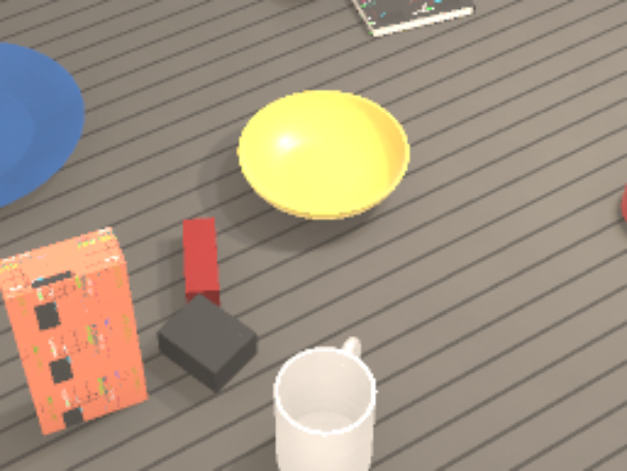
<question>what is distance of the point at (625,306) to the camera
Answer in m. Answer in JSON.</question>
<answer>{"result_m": 1.144}</answer>
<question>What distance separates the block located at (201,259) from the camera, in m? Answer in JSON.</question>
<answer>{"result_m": 1.144}</answer>
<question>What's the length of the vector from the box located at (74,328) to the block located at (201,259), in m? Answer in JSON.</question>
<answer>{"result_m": 0.206}</answer>
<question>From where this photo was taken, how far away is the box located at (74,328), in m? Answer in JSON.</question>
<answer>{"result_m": 0.962}</answer>
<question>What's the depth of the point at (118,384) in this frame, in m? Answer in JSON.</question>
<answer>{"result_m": 1.040}</answer>
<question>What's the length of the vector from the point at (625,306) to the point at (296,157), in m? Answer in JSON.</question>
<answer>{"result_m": 0.357}</answer>
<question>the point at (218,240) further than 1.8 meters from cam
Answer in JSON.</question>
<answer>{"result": false}</answer>
